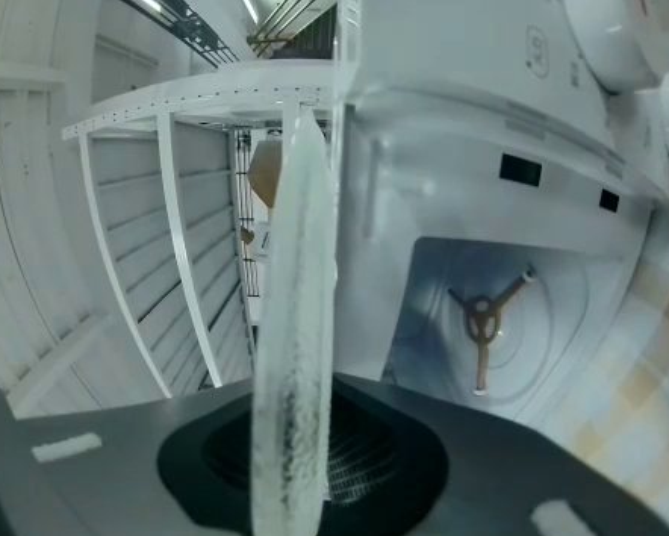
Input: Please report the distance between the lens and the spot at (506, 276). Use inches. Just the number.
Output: 9.4
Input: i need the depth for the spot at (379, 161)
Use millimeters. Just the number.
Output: 77
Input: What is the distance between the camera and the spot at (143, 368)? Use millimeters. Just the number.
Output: 2015
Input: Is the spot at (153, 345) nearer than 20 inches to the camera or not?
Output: no
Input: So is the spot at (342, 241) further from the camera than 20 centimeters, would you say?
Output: no
